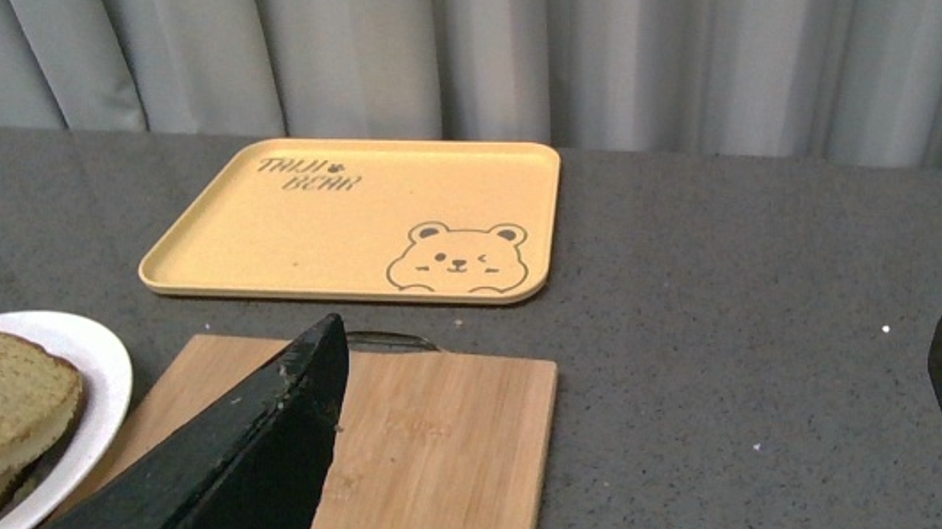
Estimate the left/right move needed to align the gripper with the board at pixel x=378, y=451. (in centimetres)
10.9 cm left, approximately.
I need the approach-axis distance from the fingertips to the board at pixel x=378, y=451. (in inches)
Around 7.0 in to go.
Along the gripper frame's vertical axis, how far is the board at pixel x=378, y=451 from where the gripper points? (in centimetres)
You'd move 24.9 cm down.
